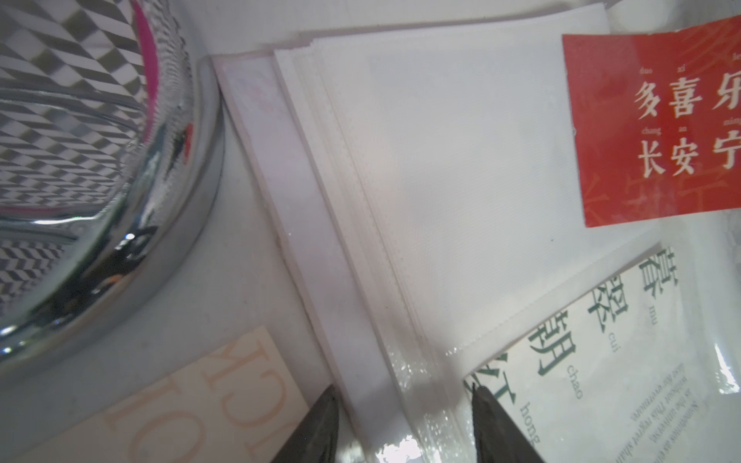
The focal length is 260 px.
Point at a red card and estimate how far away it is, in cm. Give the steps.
Pixel: (654, 89)
Edges: (652, 34), (672, 215)
Size in the image = √((672 - 652)² + (215 - 34)²) = 182 px
True size ≈ 11.4 cm
Depth = focal length × true size / size in the image = 260 × 11.4 / 182 = 16.3 cm
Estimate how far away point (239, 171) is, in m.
0.10
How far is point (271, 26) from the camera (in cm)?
10.5
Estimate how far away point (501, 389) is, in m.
0.12
